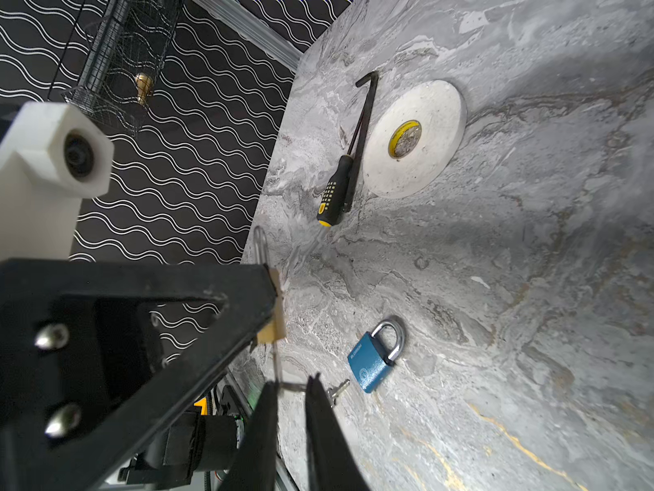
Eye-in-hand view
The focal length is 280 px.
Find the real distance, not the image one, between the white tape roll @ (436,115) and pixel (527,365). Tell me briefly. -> The 3D distance between the white tape roll @ (436,115) and pixel (527,365) comes to 211 mm.
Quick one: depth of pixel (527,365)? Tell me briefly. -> From where the picture was taken, pixel (527,365) is about 186 mm away.
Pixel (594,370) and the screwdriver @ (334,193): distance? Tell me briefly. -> distance from pixel (594,370) to the screwdriver @ (334,193) is roughly 265 mm
